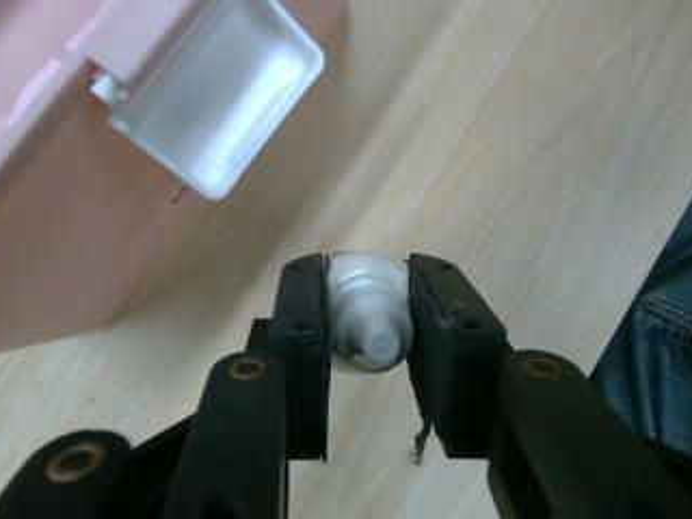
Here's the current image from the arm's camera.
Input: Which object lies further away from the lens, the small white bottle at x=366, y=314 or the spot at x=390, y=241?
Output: The spot at x=390, y=241.
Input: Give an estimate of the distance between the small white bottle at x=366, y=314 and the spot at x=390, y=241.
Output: 13.5 centimetres.
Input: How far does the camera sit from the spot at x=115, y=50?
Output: 8.5 centimetres.
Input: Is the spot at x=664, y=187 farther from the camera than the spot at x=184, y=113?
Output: Yes.
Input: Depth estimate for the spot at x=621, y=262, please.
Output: 22.3 centimetres.
